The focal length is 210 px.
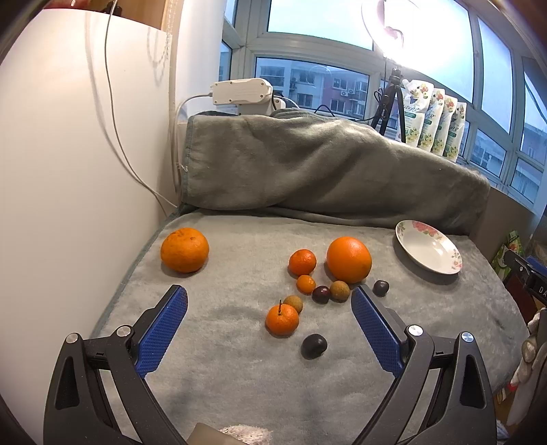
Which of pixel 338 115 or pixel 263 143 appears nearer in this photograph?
pixel 263 143

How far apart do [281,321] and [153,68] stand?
430mm

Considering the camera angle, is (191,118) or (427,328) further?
(191,118)

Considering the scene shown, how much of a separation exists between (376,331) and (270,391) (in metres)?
0.151

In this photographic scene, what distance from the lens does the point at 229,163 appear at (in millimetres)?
385

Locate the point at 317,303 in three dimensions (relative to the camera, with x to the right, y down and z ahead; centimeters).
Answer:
(6.4, 10.2, 26.4)

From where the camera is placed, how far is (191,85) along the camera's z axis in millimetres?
383

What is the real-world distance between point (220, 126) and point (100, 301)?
358 mm

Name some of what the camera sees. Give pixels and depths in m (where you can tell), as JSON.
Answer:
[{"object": "rough orange", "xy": [184, 249], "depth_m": 0.270}, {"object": "white wall", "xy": [68, 170]}, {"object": "white floral plate", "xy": [429, 251], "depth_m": 0.364}, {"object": "smooth big orange", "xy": [349, 258], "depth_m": 0.278}]

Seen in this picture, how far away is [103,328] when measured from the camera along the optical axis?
18.0cm

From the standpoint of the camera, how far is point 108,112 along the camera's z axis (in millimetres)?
183

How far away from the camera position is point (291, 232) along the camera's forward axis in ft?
1.288

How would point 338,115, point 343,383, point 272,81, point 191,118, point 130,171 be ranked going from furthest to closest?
point 338,115, point 272,81, point 191,118, point 130,171, point 343,383

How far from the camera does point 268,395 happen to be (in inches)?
6.16

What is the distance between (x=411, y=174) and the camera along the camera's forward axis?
1.212ft

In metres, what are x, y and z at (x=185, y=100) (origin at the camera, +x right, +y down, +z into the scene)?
(-0.176, -0.266, 0.358)

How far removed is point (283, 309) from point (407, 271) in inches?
10.00

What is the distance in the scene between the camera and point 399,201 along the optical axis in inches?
16.10
